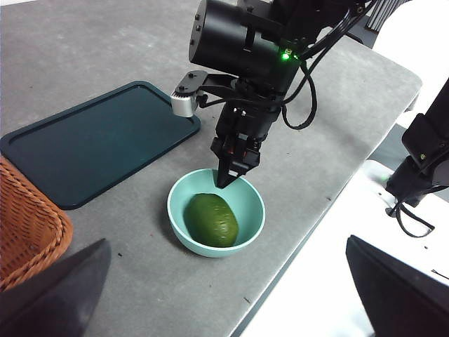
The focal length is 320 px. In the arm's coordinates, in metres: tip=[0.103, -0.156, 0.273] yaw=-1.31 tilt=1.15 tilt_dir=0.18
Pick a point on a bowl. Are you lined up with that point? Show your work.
Bowl: at (252, 203)
Where the gripper would land if lowered vertically: below the image
Error right in the image ≈ 0.067 m
Error up in the image ≈ 0.195 m
Image right, in the arm's axes = (cos(yaw), sin(yaw)) = (cos(-1.31), sin(-1.31)) = (0.258, -0.966)
Image up, in the arm's axes = (-sin(yaw), cos(yaw)) = (0.966, 0.258)
Move = error right · image right + error up · image up = 0.067 · (0.258, -0.966) + 0.195 · (0.966, 0.258) = (0.206, -0.014) m
New position = tip + move = (0.103, -0.156) + (0.206, -0.014) = (0.309, -0.170) m
Distance to move = √(0.206² + (-0.014)²) = 0.206 m
Lined up (within 0.02 m)? 0.206 ≥ 0.02, so no
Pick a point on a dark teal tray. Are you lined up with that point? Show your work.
Dark teal tray: at (99, 140)
Where the gripper would land if lowered vertically: below the image
Error right in the image ≈ -0.159 m
Error up in the image ≈ 0.307 m
Image right, in the arm's axes = (cos(yaw), sin(yaw)) = (cos(-1.31), sin(-1.31)) = (0.258, -0.966)
Image up, in the arm's axes = (-sin(yaw), cos(yaw)) = (0.966, 0.258)
Move = error right · image right + error up · image up = -0.159 · (0.258, -0.966) + 0.307 · (0.966, 0.258) = (0.256, 0.233) m
New position = tip + move = (0.103, -0.156) + (0.256, 0.233) = (0.359, 0.077) m
Distance to move = √(0.256² + 0.233²) = 0.346 m
Lined up (within 0.02 m)? 0.346 ≥ 0.02, so no
